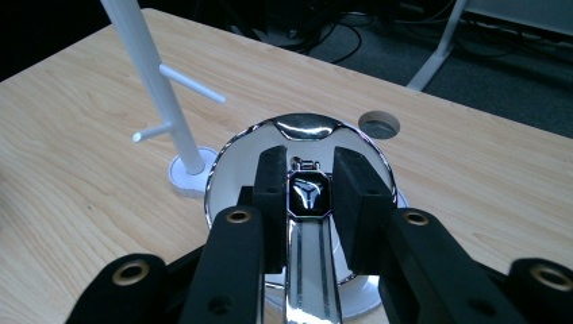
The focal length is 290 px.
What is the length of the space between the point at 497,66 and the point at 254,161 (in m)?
1.663

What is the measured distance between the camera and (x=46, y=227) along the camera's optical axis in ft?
0.983

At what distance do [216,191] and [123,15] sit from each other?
0.130 m

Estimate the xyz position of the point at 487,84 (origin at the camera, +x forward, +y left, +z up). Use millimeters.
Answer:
(1356, -936, 360)

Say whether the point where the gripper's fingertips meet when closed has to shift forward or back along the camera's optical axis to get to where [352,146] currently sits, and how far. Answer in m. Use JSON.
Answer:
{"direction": "forward", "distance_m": 0.102}

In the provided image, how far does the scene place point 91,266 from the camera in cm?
27.0

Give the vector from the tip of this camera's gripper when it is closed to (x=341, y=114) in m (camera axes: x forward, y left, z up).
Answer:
(0.261, -0.061, 0.067)

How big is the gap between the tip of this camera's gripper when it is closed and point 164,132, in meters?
0.177

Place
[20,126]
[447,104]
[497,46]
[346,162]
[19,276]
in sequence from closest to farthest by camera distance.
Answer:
[346,162]
[19,276]
[447,104]
[20,126]
[497,46]

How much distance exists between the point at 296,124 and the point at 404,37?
1.720 meters

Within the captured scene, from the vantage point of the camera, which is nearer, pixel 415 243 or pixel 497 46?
pixel 415 243

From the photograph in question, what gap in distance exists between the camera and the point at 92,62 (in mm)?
489

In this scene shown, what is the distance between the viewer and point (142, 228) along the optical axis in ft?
0.953

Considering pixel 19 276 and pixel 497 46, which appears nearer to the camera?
pixel 19 276

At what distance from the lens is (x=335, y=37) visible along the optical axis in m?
1.683

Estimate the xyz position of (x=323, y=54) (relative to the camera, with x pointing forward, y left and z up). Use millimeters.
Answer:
(1585, -203, 579)

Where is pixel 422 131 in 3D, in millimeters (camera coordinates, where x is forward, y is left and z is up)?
(347, -161, 36)

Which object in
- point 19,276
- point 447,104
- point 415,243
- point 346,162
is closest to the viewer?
point 415,243

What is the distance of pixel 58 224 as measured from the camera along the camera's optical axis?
30.1cm

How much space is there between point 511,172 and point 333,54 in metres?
1.405

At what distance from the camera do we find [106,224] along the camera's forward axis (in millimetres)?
296

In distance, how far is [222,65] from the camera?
1.500 feet

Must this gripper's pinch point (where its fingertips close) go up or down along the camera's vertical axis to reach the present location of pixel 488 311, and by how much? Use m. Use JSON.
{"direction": "down", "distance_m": 0.018}

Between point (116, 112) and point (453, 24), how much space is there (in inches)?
57.70

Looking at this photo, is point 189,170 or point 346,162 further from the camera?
point 189,170

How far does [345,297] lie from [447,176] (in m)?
0.172

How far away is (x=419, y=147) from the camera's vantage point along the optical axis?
33.2 cm
